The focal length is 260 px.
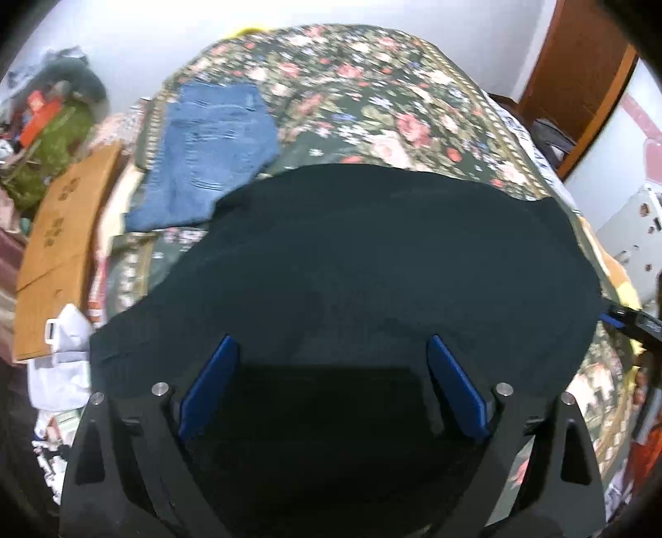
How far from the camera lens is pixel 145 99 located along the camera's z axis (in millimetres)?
523

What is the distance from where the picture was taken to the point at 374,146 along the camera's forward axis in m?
0.235

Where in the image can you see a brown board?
[62, 240]

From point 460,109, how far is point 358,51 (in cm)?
26.8

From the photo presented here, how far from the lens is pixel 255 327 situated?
0.120 meters

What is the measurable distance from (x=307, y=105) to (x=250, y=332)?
316mm

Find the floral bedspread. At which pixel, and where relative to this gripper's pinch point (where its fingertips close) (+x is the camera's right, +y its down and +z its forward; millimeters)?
[372,91], offset (56, -278, 158)

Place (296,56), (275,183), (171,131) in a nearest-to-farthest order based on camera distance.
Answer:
(275,183), (171,131), (296,56)

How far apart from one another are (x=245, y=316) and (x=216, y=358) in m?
0.033

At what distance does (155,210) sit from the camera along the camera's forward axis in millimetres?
277

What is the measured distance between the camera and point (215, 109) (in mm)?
357

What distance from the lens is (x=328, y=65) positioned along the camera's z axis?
1.421 feet

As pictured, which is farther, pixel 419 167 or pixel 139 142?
pixel 139 142

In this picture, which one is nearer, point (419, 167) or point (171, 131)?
point (419, 167)

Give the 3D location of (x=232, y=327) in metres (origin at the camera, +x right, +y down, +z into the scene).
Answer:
(-0.051, 0.031, 0.121)

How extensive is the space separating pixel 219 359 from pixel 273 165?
0.195m

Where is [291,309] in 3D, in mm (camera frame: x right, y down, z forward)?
(-20, 21, 122)

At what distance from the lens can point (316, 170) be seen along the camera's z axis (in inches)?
7.45

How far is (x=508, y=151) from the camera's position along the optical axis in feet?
1.154
